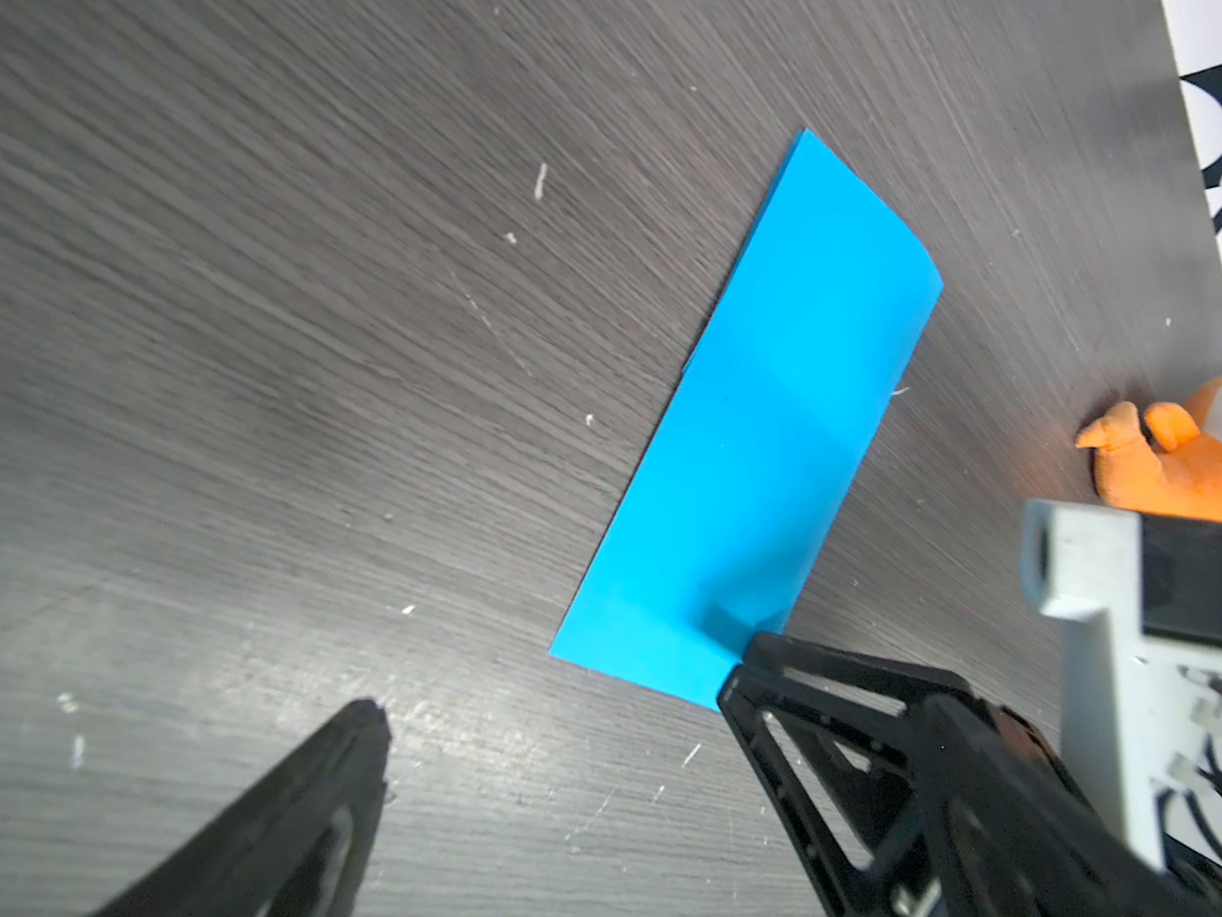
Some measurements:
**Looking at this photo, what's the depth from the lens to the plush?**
377 mm

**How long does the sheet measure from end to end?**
210 mm

